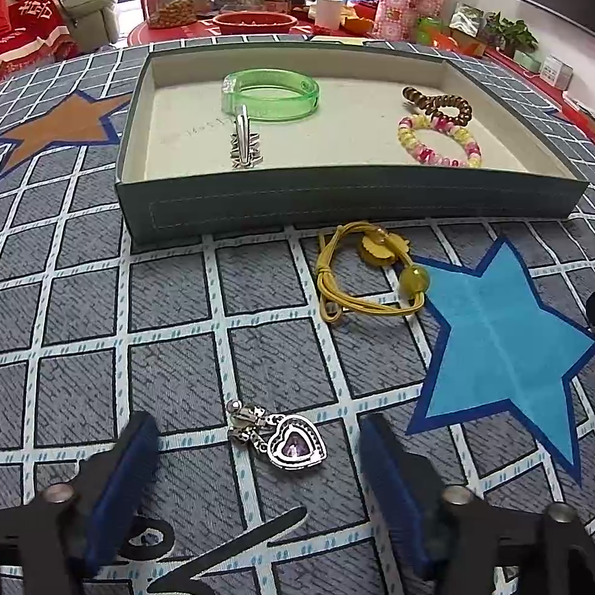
Estimate the actual length of the silver heart earring at column 283, row 437. (in inches) Use a full sentence. -> Lengthwise, the silver heart earring at column 283, row 437 comes in at around 1.3 inches.
Distance between the cluttered red table at column 255, row 18 and the blue star at column 501, row 343 please
(in inches) Reply in plain English. -> Straight-line distance, the cluttered red table at column 255, row 18 to the blue star at column 501, row 343: 35.5 inches.
For the cluttered red table at column 255, row 18 and the silver heart earring at column 283, row 437, which is farther from the camera? Use a full sentence. -> Of the cluttered red table at column 255, row 18 and the silver heart earring at column 283, row 437, the one sitting further away is the cluttered red table.
how far apart the silver hair clip at column 244, row 137 and the green tray at column 353, row 199
(in inches) Use a full sentence. -> The real-world distance between the silver hair clip at column 244, row 137 and the green tray at column 353, row 199 is approximately 3.2 inches.
